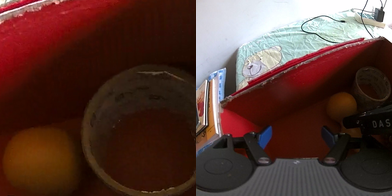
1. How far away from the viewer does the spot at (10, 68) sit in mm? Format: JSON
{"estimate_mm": 144}
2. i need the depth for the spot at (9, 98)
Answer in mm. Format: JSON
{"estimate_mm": 173}
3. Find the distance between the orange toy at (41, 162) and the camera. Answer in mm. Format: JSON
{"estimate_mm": 155}
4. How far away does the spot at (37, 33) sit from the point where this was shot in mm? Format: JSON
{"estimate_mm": 125}
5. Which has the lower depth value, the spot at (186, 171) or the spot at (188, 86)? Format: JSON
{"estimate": "spot at (188, 86)"}
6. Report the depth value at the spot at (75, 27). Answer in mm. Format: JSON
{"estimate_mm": 127}
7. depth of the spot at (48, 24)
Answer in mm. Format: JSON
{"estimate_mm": 121}
